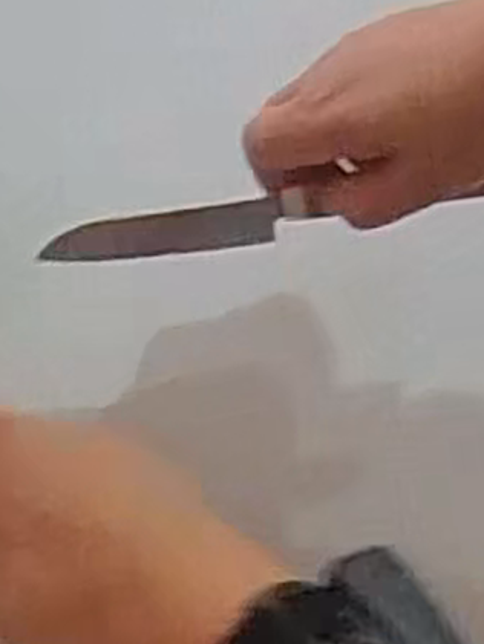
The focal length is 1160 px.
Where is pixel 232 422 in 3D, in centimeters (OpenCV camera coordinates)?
(-0.5, 4.3, 51.9)

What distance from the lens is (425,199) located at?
0.436 m

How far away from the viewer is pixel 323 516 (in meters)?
0.508

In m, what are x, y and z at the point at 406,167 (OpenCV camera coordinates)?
(0.061, -0.057, 0.429)

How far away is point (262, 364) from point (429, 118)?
15.7 cm

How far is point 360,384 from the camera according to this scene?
0.530 meters

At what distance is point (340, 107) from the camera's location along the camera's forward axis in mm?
425

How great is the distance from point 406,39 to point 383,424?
6.99 inches

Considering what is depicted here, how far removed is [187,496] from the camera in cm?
42.7

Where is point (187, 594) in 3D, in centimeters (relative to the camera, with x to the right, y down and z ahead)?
(-1.9, 9.2, 41.5)

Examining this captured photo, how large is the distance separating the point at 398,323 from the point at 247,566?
0.556 ft

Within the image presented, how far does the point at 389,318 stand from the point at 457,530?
9.8cm

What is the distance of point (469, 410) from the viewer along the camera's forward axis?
524 mm

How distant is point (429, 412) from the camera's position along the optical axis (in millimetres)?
523

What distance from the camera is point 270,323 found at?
0.543 metres

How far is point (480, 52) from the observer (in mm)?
410
